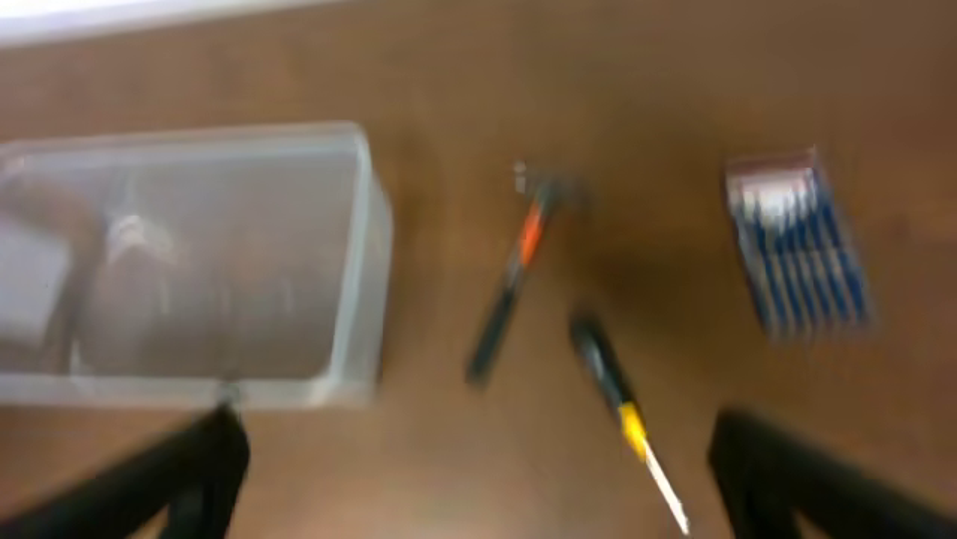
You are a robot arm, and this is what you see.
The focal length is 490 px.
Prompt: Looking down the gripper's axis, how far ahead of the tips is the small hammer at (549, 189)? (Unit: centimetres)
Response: about 32.8 centimetres

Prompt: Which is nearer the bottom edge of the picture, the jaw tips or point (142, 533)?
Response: point (142, 533)

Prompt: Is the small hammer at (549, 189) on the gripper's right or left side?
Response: right

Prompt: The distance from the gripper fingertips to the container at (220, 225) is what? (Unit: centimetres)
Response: about 42.7 centimetres

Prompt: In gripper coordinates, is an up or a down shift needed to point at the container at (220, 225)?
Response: down

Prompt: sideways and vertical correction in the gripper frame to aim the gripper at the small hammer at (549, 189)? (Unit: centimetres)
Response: right by 6.1 centimetres / down by 3.9 centimetres

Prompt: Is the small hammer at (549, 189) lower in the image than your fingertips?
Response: no

